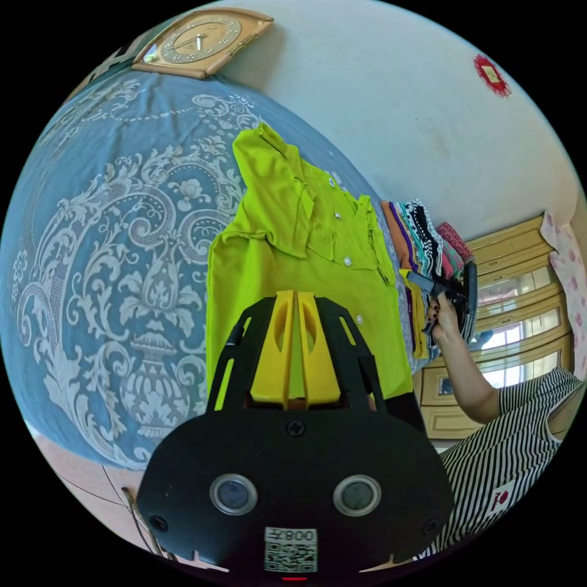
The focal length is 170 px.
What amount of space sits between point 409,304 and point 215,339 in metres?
1.087

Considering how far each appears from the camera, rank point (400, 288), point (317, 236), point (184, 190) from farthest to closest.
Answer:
1. point (400, 288)
2. point (317, 236)
3. point (184, 190)

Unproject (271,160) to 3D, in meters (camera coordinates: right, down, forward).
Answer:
(-0.061, -0.346, 0.346)

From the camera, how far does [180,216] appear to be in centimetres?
22.9

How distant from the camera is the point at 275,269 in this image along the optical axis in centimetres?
32.1

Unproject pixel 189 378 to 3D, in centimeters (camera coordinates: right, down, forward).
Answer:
(-14.4, 10.7, 19.2)

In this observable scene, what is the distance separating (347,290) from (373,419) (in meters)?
0.439

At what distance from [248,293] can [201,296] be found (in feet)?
0.240

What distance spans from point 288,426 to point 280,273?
0.970ft

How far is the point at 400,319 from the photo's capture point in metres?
0.774

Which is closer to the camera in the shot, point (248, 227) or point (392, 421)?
point (392, 421)

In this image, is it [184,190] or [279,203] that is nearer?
[184,190]

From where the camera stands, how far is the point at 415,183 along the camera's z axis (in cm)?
97.6

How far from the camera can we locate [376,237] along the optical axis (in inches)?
27.47

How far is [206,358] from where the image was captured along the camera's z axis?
21.4 cm

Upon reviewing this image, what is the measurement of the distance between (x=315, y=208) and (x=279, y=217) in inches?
6.82

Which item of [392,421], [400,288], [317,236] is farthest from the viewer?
[400,288]

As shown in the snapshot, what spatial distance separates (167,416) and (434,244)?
4.337 feet

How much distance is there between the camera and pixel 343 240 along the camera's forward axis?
0.519 meters

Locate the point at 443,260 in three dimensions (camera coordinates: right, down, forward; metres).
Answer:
(1.287, -0.338, 1.142)

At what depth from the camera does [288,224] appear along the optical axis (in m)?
0.356

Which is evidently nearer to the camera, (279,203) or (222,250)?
(222,250)

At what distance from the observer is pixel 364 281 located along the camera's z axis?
54.7 centimetres
